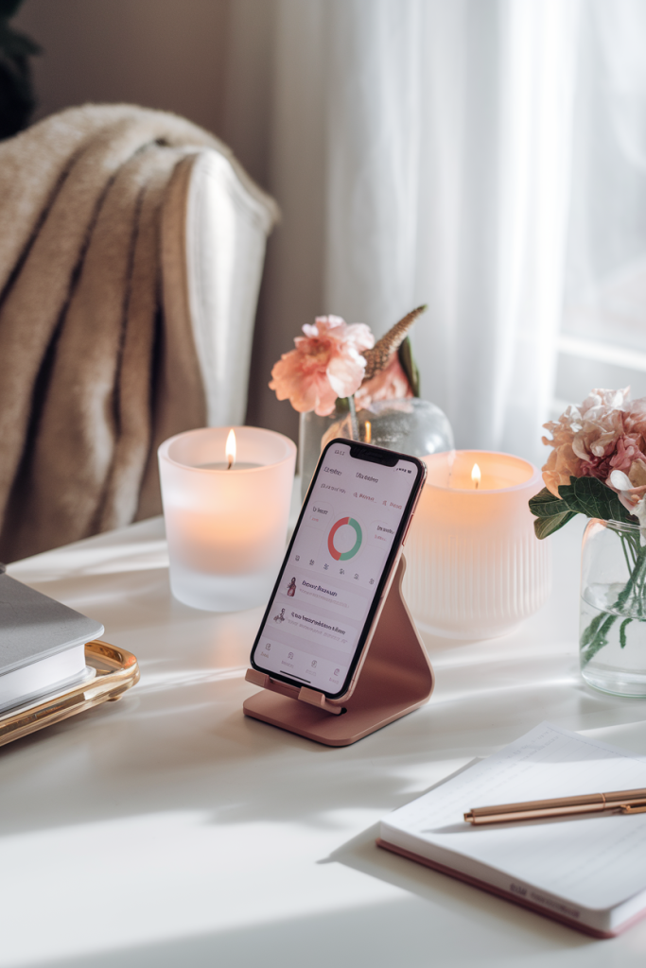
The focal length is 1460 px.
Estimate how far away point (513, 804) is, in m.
0.701
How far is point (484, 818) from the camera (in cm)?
69.4
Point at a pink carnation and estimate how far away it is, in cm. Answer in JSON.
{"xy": [323, 365], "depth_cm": 87.5}
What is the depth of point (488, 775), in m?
0.734
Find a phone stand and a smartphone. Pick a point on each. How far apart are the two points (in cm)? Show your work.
Phone stand: pixel (374, 687), depth ≈ 81.3 cm
Smartphone: pixel (338, 566), depth ≈ 79.7 cm
Gap in the image plane ≈ 7.1 cm
Depth gap = 81.3 − 79.7 = 1.6 cm
Distance = √(gap in the image plane² + depth gap²) = √(7.1² + 1.6²) = 7.3 cm
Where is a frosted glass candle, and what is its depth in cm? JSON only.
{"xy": [476, 547], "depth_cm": 86.0}
